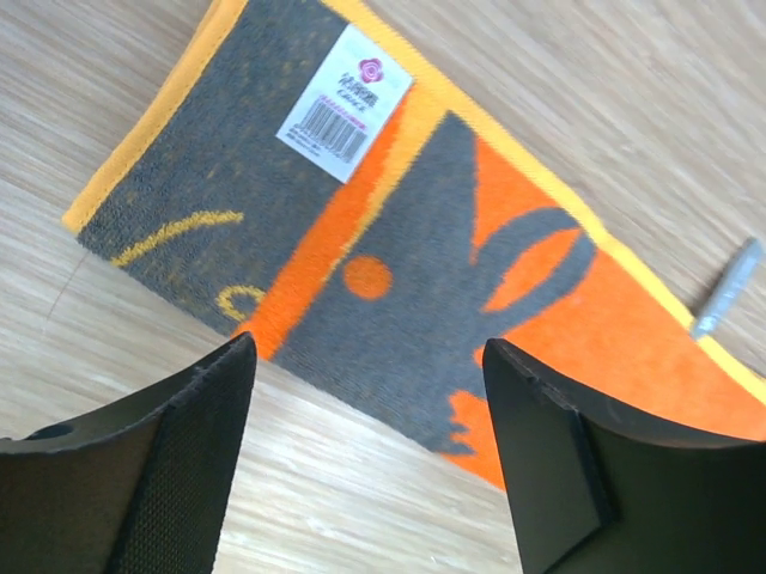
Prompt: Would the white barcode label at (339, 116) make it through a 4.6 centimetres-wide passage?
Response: yes

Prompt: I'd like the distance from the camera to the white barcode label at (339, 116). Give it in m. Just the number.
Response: 0.176

